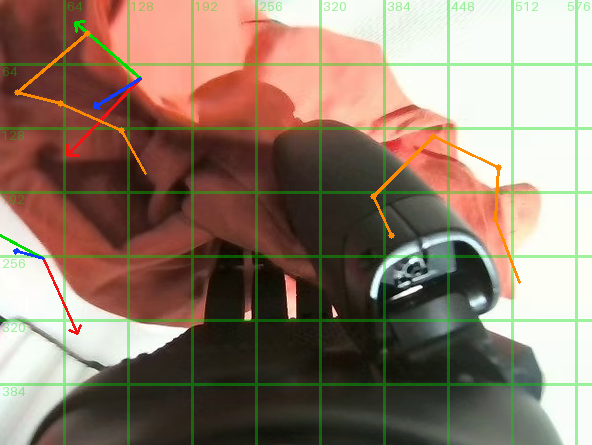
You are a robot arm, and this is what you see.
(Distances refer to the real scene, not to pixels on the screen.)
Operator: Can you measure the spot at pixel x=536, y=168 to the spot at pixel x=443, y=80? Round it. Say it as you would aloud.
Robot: Ten centimetres
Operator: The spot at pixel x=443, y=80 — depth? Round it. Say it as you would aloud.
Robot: Eighteen centimetres
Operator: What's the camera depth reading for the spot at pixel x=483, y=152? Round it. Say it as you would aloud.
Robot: Twenty-one centimetres
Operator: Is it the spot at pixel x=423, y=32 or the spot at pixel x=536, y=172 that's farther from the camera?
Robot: The spot at pixel x=536, y=172
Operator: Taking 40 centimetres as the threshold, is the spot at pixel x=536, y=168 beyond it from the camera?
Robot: No
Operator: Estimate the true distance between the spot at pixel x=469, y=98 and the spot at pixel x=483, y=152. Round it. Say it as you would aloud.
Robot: Four centimetres
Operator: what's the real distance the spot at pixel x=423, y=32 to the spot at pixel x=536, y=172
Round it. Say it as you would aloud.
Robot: Fourteen centimetres
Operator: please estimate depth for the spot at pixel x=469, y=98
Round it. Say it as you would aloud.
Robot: Nineteen centimetres
